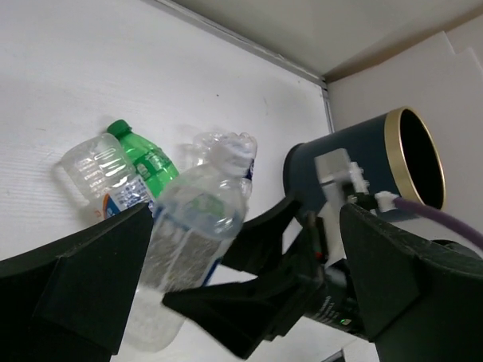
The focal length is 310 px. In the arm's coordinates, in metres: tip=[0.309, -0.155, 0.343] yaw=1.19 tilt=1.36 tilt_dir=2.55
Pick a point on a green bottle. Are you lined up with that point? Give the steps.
Green bottle: at (155, 167)
Spot straight below the gripper: (63, 264)
Offset right in the picture ≈ 0.075 m
Offset up in the picture ≈ 0.131 m
Picture right, in the arm's axes = (cos(yaw), sin(yaw)) = (cos(1.19), sin(1.19)) = (0.372, 0.928)
Picture up, in the arm's axes = (-sin(yaw), cos(yaw)) = (-0.928, 0.372)
Move = offset right × picture right + offset up × picture up = 0.075 × (0.372, 0.928) + 0.131 × (-0.928, 0.372) = (-0.094, 0.118) m
Goal = tip + move = (0.309, -0.155) + (-0.094, 0.118) = (0.215, -0.037) m
Length of the move = √((-0.094)² + 0.118²) = 0.151 m
Lined up (within 0.02 m)? 0.151 ≥ 0.02, so no
